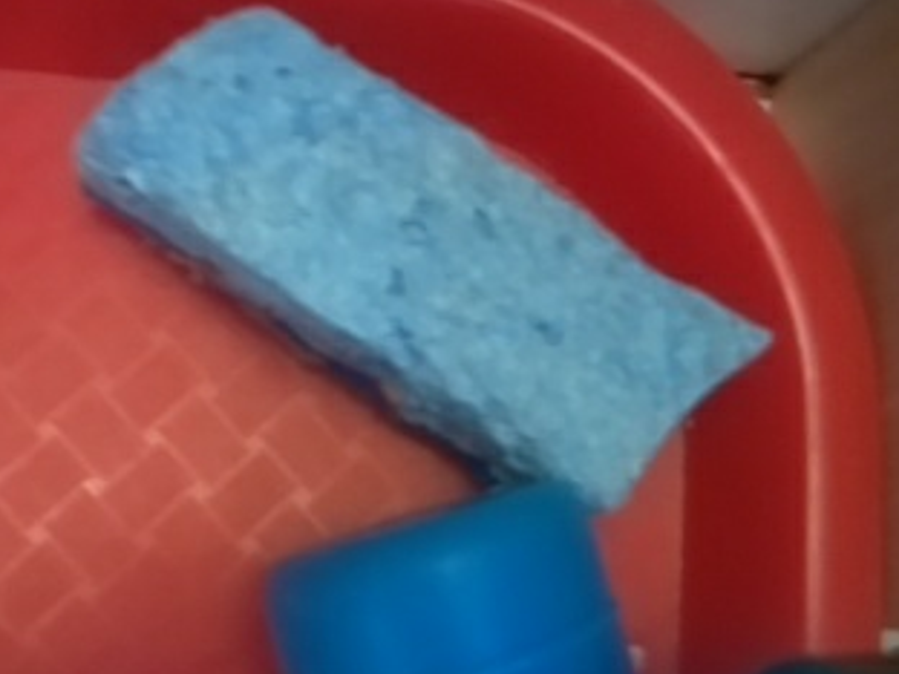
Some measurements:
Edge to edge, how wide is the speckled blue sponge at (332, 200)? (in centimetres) 2.6cm
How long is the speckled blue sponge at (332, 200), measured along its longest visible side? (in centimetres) 6.3cm
